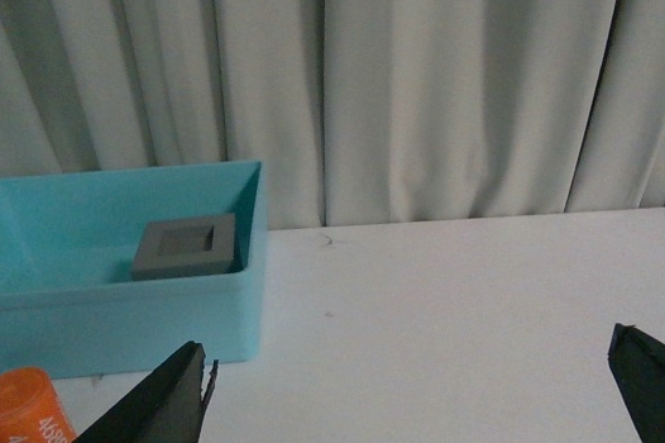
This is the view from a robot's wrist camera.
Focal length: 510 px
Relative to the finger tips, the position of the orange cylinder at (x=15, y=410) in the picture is lower.
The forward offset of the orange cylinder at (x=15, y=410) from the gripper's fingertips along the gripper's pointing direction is 14.0 centimetres.
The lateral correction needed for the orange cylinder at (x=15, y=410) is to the left.
